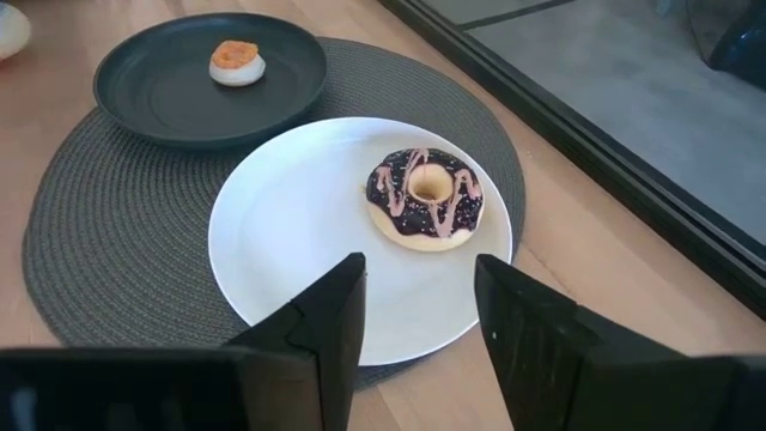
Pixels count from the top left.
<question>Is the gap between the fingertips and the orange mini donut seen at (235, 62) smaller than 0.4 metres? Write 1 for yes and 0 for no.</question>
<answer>1</answer>
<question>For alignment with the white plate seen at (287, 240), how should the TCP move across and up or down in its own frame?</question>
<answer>0.073 metres left, 0.049 metres down</answer>
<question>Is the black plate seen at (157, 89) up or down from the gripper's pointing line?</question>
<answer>up</answer>
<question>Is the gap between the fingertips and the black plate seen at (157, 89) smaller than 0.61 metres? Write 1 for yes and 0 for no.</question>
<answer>1</answer>
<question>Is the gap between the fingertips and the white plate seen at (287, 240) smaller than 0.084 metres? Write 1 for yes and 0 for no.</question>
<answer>0</answer>
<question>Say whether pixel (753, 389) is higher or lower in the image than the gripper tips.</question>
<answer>lower</answer>
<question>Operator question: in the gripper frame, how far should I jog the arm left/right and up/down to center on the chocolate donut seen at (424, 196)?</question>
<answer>0.018 metres right, 0.026 metres down</answer>
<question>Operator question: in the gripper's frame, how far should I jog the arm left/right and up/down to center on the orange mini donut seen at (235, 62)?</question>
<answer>0.140 metres left, 0.063 metres up</answer>
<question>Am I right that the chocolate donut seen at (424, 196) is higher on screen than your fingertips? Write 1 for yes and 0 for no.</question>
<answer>1</answer>
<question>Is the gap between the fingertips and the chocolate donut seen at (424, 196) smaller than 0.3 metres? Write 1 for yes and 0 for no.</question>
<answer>1</answer>
